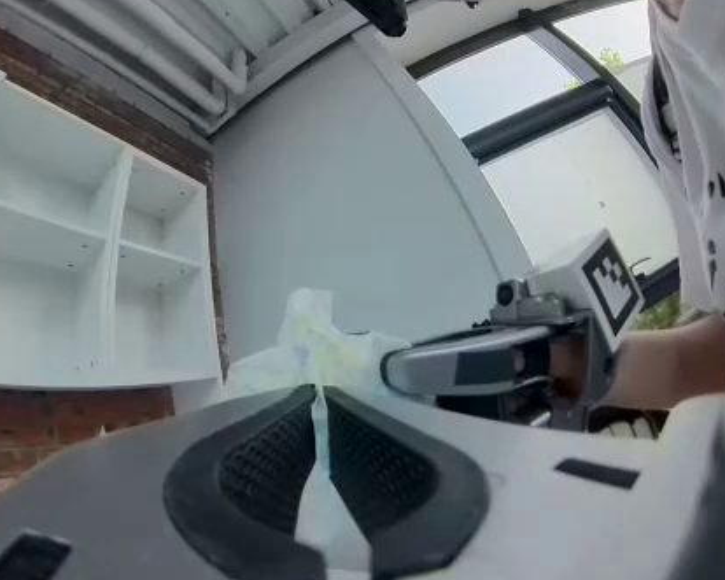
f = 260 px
Question: How far back from the lens is pixel column 391, row 118 in metres?
Answer: 0.909m.

Question: Say which is nearer to the lens: pixel column 330, row 41 or pixel column 526, row 374.
Answer: Pixel column 526, row 374.

Question: quick check: pixel column 492, row 37 or pixel column 349, row 170 closer to cam?
Answer: Pixel column 349, row 170.

Question: What's the z-distance of pixel column 554, row 325 from the camera in metres?
Answer: 0.159m.

Question: How far away from the viewer does pixel column 484, row 139 sit in metres?
Answer: 1.006m.

